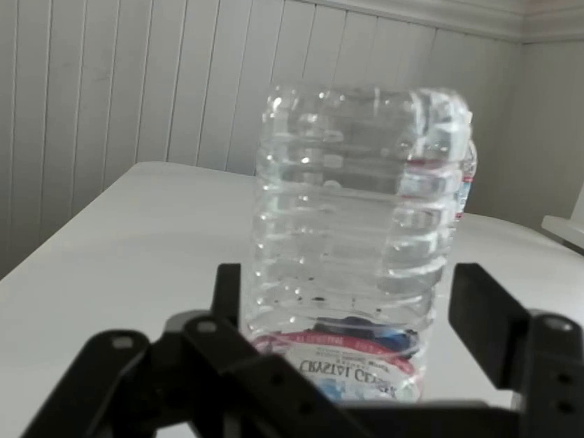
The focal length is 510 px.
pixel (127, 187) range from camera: 0.76 meters
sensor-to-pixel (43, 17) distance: 1.23 meters
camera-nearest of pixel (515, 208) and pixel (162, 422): pixel (162, 422)
